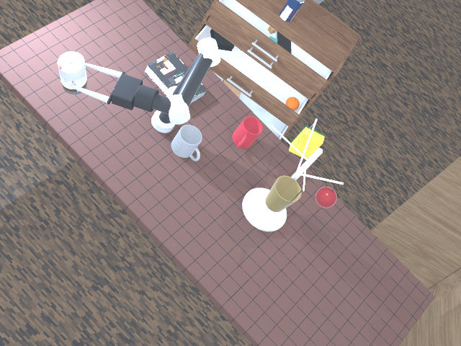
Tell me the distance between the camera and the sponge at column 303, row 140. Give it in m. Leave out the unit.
2.61

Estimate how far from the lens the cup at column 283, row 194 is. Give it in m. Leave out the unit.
2.51

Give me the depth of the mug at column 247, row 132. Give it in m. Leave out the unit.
2.68

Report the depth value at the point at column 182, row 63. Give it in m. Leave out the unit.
2.78

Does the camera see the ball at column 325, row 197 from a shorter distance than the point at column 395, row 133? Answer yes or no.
yes

